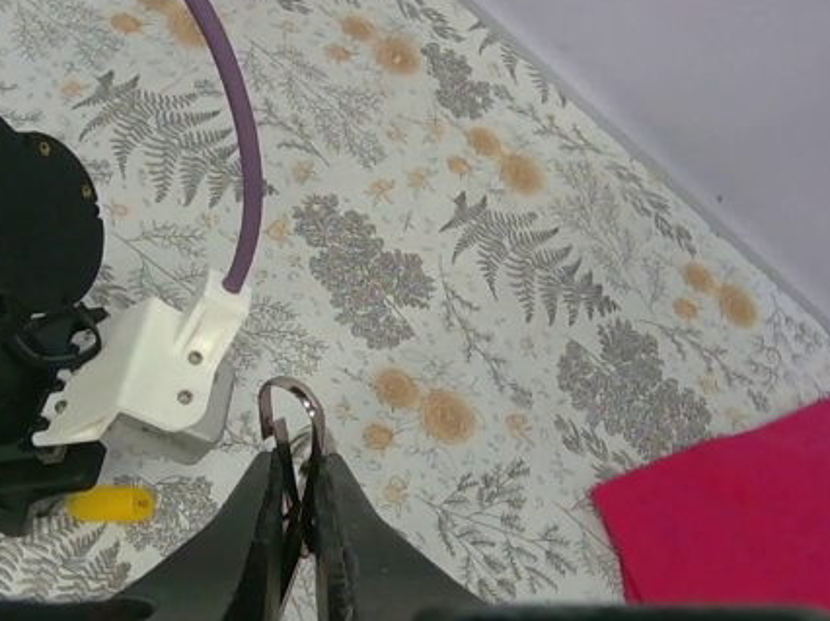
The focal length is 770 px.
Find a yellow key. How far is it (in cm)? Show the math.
Position in the image: (106, 505)
Edge pixels: (69, 504), (154, 504)
Size in pixels = 154 - 69 = 85 px
Actual size ≈ 4.9 cm
Depth = focal length * actual size / size in pixels = 770 * 4.9 / 85 = 44.4 cm
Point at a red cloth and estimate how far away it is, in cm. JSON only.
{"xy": [797, 511], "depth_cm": 54.9}
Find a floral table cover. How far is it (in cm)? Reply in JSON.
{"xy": [517, 322], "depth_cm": 57.3}
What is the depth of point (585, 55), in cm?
69.1
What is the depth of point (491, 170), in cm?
62.8
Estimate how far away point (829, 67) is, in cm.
56.7
